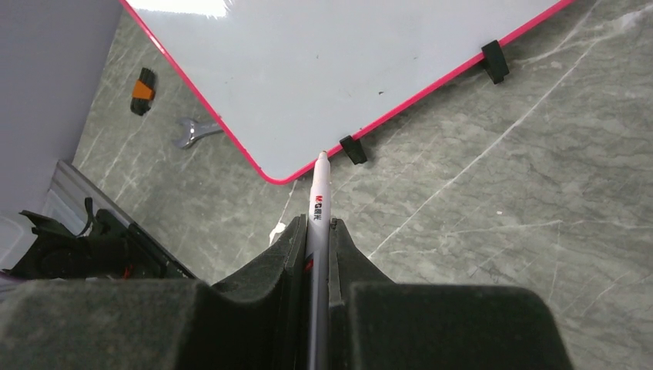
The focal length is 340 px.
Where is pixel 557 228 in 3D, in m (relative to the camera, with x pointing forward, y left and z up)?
(0.276, -0.187, -0.038)

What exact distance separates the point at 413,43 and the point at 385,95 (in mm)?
51

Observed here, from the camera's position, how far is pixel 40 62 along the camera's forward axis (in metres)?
0.580

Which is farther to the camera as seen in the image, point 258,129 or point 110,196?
point 110,196

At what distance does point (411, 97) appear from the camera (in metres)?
0.314

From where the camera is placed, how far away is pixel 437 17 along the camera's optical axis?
28.2 centimetres

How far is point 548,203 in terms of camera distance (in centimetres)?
28.1

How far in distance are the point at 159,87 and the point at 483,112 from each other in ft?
1.619

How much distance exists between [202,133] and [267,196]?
0.150 metres

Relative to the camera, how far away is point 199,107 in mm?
494

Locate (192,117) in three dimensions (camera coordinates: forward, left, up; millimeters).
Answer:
(498, 209, 98)

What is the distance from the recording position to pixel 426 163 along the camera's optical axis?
13.05 inches

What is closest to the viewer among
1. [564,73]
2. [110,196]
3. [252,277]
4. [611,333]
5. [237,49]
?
[252,277]

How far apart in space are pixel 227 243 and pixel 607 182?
1.345 feet

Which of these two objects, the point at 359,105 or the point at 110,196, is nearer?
the point at 359,105

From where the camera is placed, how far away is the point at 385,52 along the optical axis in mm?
301

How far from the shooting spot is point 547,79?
0.289 metres

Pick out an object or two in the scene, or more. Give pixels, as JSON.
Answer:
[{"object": "marker", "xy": [319, 193]}]
